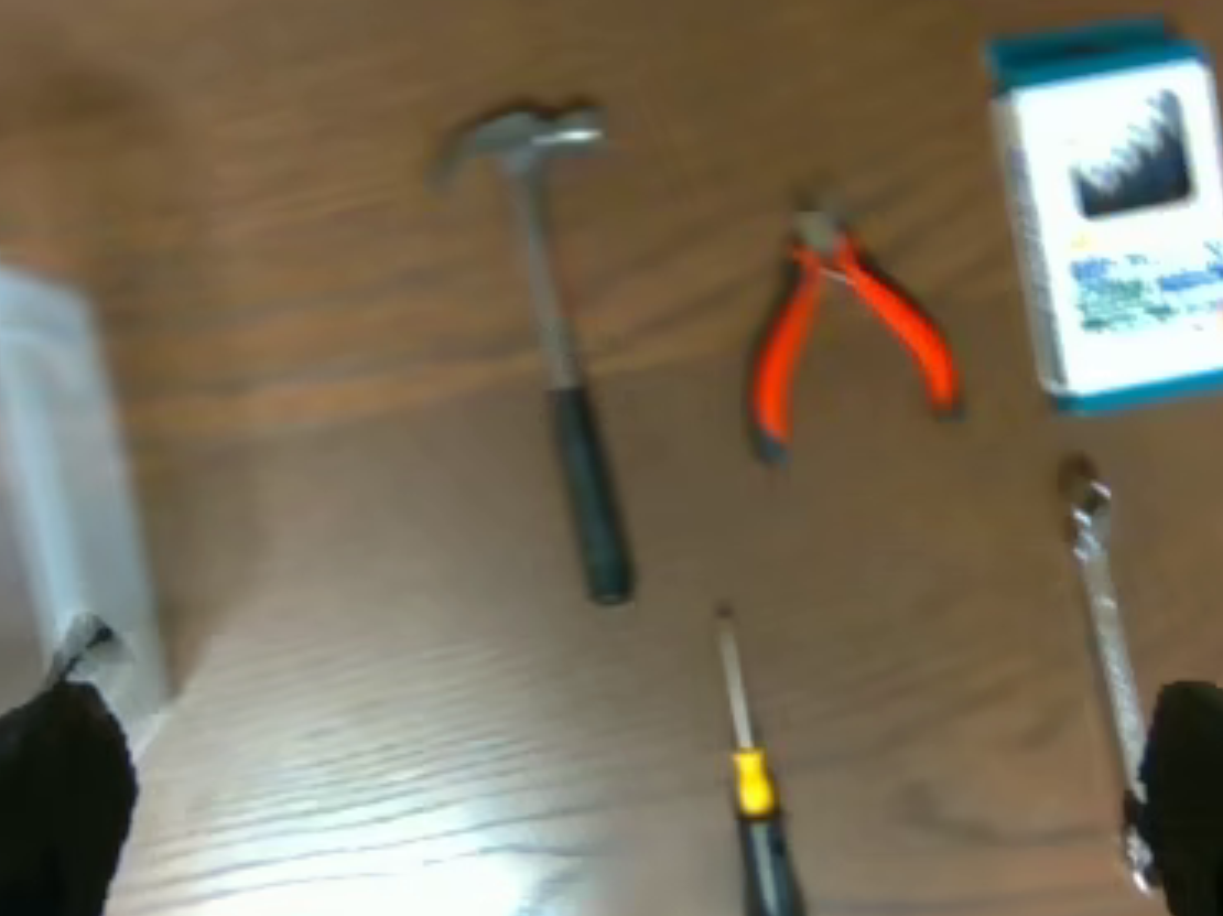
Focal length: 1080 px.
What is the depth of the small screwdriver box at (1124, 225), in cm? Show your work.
Actual size ≈ 14.9 cm
Edge pixels: (1091, 27), (1153, 399)
Size in the image = √((1153 − 1091)² + (399 − 27)²) = 377 px
Depth = focal length × actual size ÷ size in the image = 1080 × 14.9 ÷ 377 = 42.7 cm
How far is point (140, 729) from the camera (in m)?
0.38
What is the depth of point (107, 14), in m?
0.39
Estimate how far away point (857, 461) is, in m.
0.41
